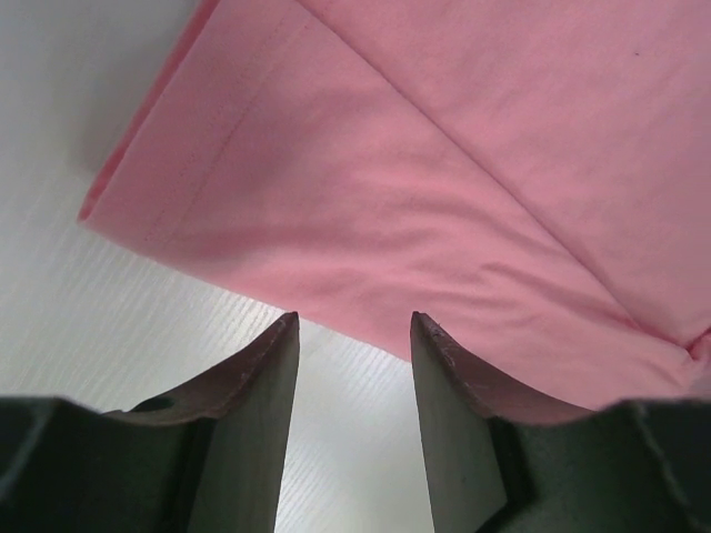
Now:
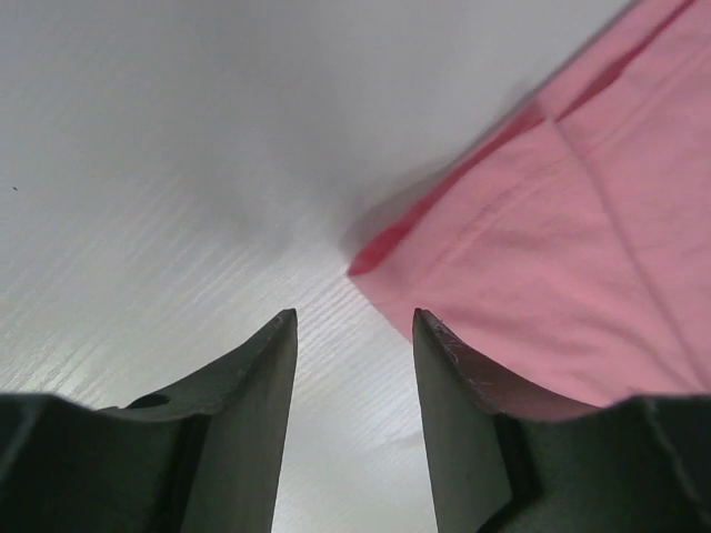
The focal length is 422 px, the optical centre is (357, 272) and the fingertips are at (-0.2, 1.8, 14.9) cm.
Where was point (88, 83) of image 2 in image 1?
out of view
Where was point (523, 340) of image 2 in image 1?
[341, 244]
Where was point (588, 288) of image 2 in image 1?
[393, 167]
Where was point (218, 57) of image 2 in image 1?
out of view
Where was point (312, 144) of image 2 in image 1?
out of view
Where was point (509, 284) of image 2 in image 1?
[296, 187]
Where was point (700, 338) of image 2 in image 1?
[541, 194]
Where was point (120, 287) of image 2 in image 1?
out of view
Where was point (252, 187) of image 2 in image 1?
out of view
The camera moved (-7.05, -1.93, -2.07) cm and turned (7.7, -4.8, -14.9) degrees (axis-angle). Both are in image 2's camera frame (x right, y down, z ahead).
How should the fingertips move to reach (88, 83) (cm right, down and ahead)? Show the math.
In image 1: out of view, so can't triangulate
Depth by eye ≈ 13.2 cm
Right of the camera ≈ -8.6 cm
Down from the camera ≈ -6.0 cm
Offset = (right, down, depth) − fingertips = (-8.6, -6.0, 13.2) − (-0.2, 1.8, 14.9) = (-8.4, -7.8, -1.7) cm
If I closed now, would that point be between the fingertips? no
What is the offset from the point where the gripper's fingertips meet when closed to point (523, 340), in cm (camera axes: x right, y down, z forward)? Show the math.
In image 1: (341, 244)
Lens distortion: small
Corrected for the turn = (341, 244) rotated by (-7.7, 4.8, 14.9) degrees = (376, 302)
Parallax in x = 376 − 523 = -147 px
Pixels from centre = 376 − 357 = 19 px
Depth = (focal length × move right − pixels from centre × move ahead) ÷ parallax = (422 × (-7.05) − 19 × (-2.07)) ÷ (-147) = (-2975.1 − (-39.33)) ÷ (-147) = -2935.77 ÷ (-147) = 20.0 cm
Right of the camera = (x − centre x) × depth ÷ focal length = (523 − 357) × 20.0 ÷ 422 = 7.9 cm
Down from the camera = (y − centre y) × depth ÷ focal length = (340 − 272) × 20.0 ÷ 422 = 3.2 cm
Offset = (right, down, depth) − fingertips = (7.9, 3.2, 20.0) − (-0.2, 1.8, 14.9) = (8.1, 1.4, 5.1) cm
If I closed now, would that point be between the fingertips? no
